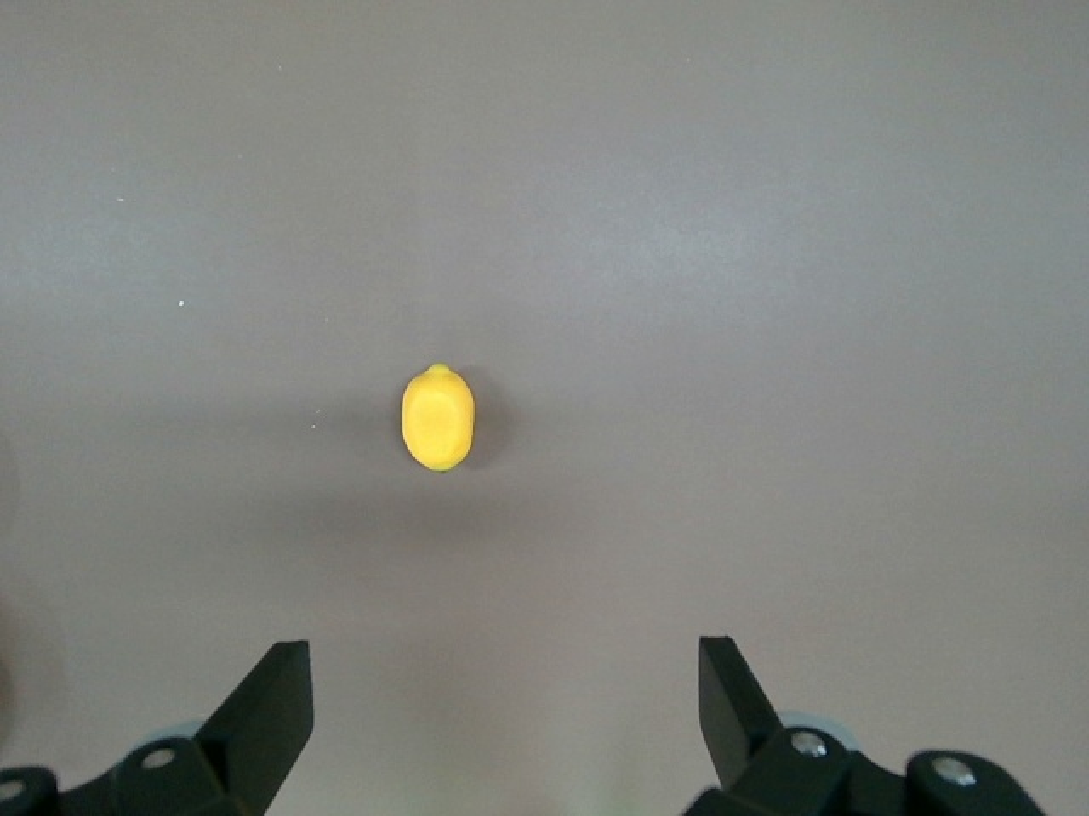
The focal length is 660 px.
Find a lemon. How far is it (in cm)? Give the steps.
Location: (439, 415)
Edges: (438, 364), (438, 471)
Size in the image = 471 − 364 = 107 px
Real size ≈ 9.0 cm
Distance from the camera = focal length × real size ÷ size in the image = 660 × 9.0 ÷ 107 = 55.5 cm
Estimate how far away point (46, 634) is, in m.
0.638
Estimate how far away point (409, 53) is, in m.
0.551
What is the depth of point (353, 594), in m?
0.626
